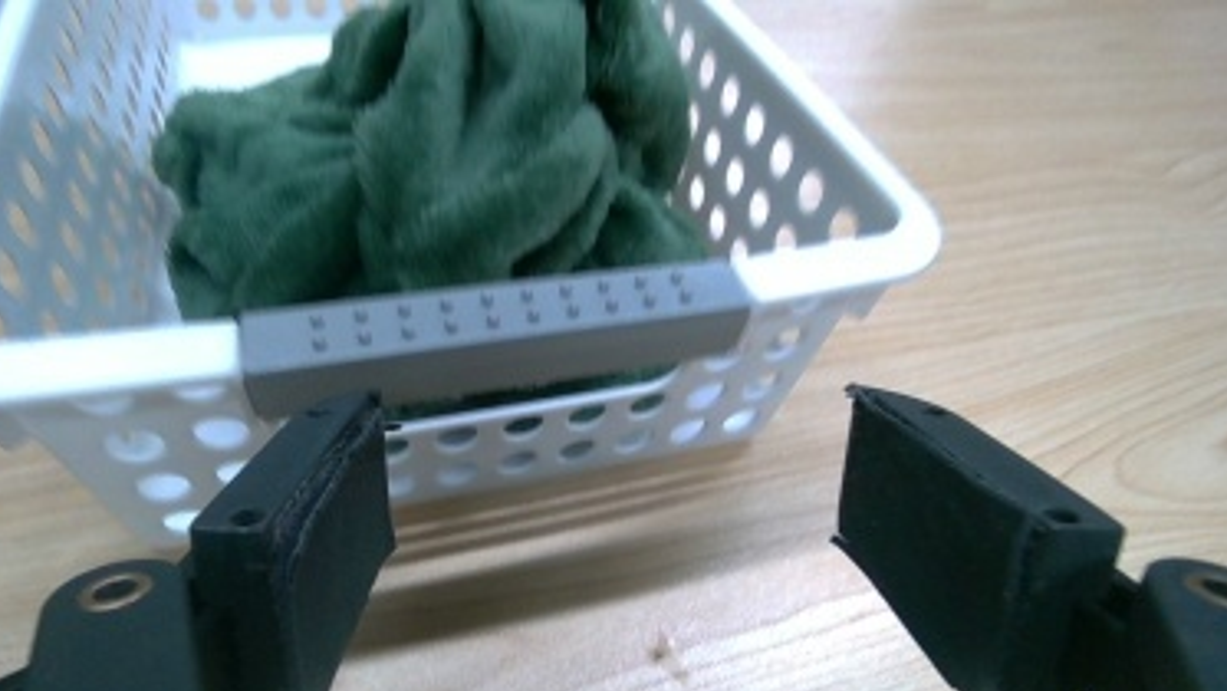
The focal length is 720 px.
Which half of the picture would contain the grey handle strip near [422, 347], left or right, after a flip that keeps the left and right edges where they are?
Left.
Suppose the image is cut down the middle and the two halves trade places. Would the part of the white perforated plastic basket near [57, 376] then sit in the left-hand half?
No.
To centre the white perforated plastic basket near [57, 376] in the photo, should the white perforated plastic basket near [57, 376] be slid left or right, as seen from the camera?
Right.
